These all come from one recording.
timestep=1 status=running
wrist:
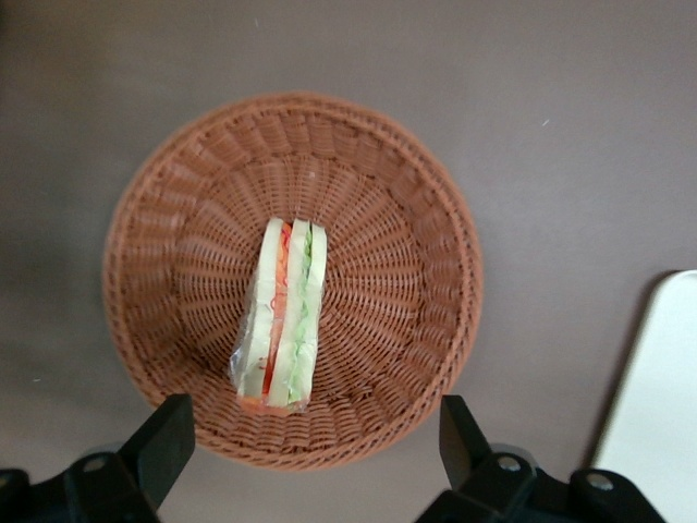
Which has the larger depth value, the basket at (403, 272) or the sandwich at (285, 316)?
basket

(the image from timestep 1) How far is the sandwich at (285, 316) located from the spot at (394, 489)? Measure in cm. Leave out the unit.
21.9

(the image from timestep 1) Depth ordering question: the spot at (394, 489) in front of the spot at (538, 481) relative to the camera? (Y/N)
N

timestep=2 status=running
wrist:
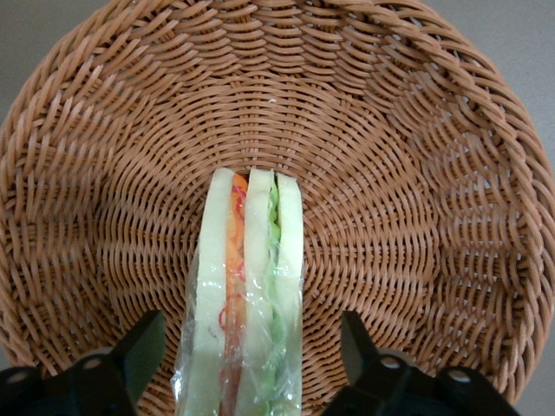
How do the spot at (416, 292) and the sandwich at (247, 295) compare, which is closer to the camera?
sandwich at (247, 295)

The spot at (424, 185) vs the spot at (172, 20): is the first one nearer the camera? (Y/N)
N

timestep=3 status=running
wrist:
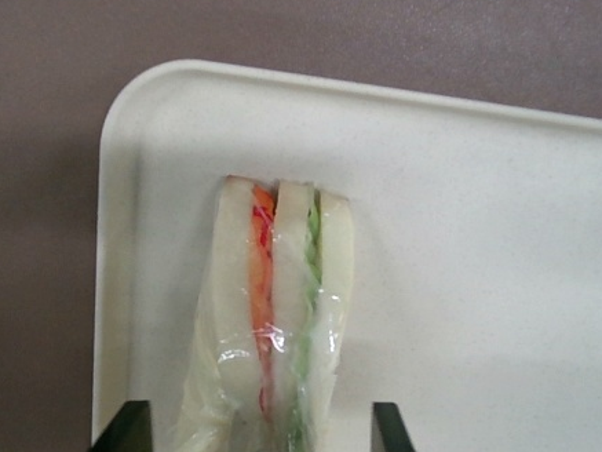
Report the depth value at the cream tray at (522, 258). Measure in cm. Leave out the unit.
21.0

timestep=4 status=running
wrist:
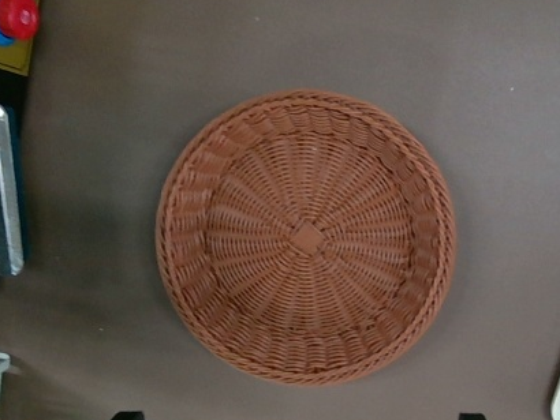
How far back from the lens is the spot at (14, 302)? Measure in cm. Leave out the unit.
63.0

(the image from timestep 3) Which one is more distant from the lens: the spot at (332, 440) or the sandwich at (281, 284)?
spot at (332, 440)

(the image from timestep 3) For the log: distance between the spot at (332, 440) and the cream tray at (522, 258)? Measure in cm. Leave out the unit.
11.1

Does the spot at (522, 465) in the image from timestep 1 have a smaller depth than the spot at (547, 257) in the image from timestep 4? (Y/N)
Y

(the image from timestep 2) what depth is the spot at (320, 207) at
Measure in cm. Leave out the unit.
20.4

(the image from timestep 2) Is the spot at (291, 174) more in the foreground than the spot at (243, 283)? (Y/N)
N

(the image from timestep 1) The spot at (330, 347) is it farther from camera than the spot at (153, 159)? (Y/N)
Y

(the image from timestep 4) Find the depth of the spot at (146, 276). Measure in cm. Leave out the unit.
60.3

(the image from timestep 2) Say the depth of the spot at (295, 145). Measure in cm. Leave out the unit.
19.9

